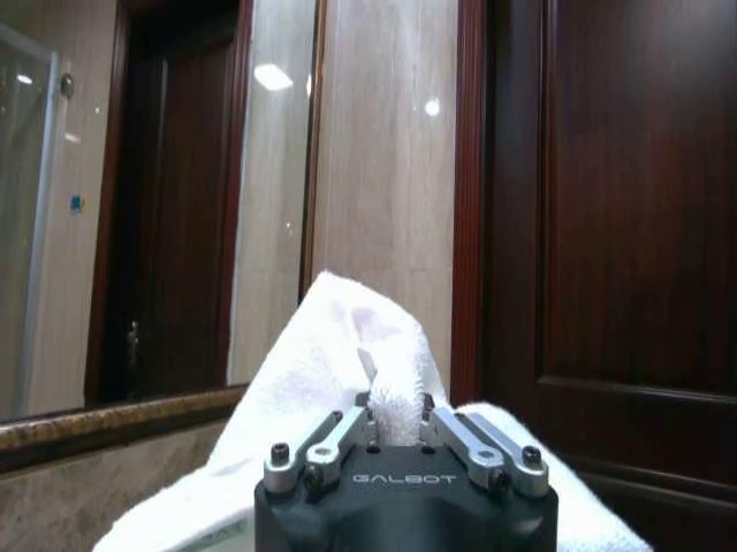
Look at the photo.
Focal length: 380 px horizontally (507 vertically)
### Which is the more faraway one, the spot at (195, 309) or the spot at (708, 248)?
the spot at (195, 309)

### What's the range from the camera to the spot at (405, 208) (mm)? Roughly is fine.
about 1027 mm

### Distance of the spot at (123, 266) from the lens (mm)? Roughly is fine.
about 1526 mm

